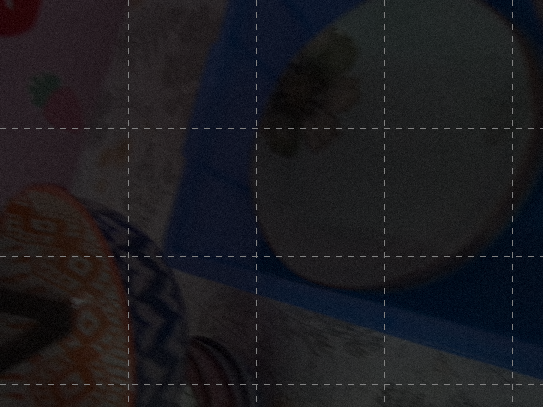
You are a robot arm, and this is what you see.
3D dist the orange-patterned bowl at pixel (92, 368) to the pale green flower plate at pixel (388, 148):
0.23 m
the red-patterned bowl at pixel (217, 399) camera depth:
0.25 m
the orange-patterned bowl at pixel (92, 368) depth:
0.21 m
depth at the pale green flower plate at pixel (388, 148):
0.30 m
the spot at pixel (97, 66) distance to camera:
0.71 m
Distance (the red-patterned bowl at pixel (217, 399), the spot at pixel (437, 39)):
0.26 m
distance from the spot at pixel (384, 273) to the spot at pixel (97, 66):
0.63 m
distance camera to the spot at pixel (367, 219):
0.29 m
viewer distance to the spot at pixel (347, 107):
0.33 m
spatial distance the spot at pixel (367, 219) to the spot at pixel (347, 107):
0.09 m
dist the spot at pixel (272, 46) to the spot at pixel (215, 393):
0.26 m
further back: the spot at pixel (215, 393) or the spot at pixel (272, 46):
The spot at pixel (272, 46)
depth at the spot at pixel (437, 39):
0.29 m
